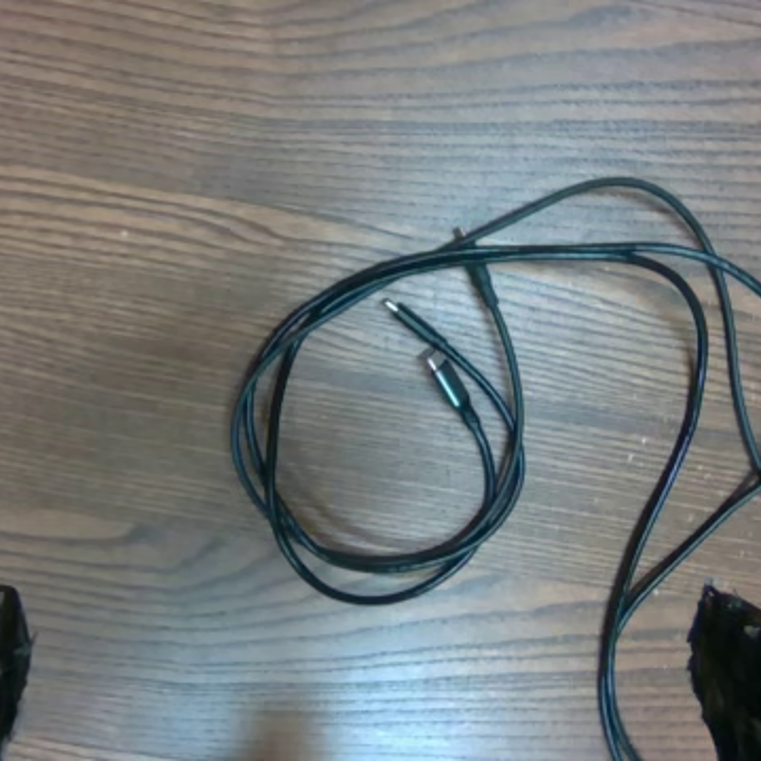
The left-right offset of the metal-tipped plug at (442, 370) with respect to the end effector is 3.6 centimeters right.
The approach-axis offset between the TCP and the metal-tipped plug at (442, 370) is 23.0 centimeters.
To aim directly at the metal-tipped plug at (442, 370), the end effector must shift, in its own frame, down.
